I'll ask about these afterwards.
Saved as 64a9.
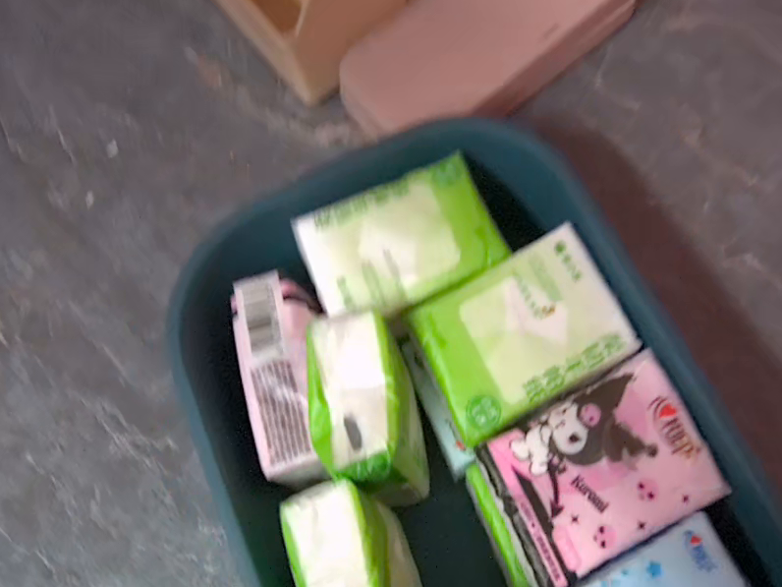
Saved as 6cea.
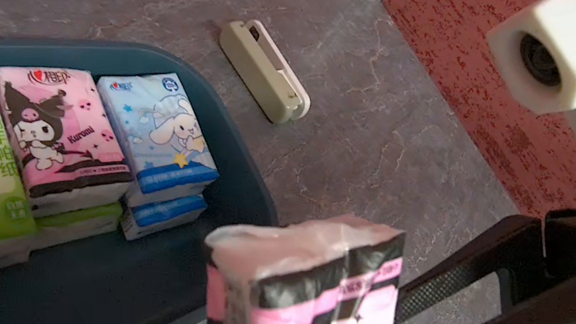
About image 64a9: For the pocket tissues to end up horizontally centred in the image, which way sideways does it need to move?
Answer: left
